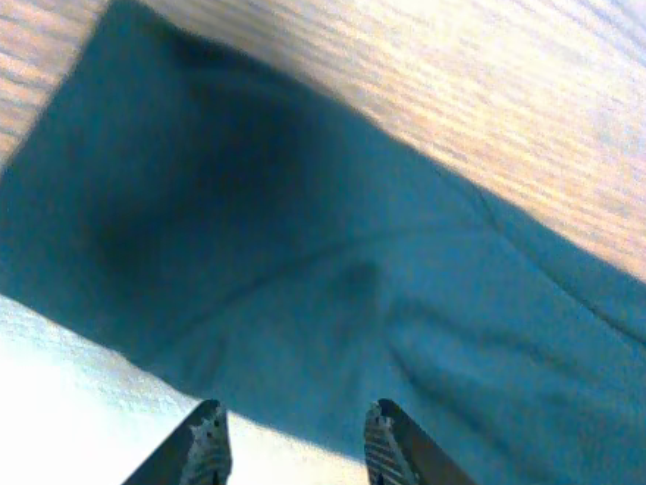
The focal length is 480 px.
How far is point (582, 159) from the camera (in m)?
0.271
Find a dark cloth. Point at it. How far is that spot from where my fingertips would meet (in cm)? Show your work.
Where the fingertips would meet: at (294, 423), depth ≈ 9.5 cm
Dark cloth: at (215, 224), depth ≈ 19.5 cm
Forward = object depth - fingertip depth = 19.5 - 9.5 = 10.0 cm
Right of the fingertips ≈ -3.4 cm
Down from the fingertips ≈ -4.6 cm
Total distance = √(forward² + right² + down²) = √(10.0² + (-3.4)² + (-4.6)²) = 11.5 cm
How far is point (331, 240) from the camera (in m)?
0.212
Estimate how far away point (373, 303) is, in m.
0.217
